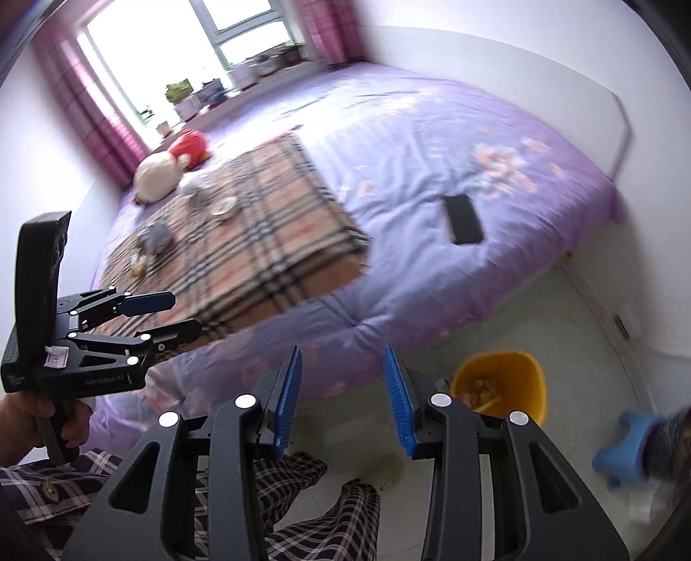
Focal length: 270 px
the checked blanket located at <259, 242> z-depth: 30cm.
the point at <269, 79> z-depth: 146cm.
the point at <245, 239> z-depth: 31cm.
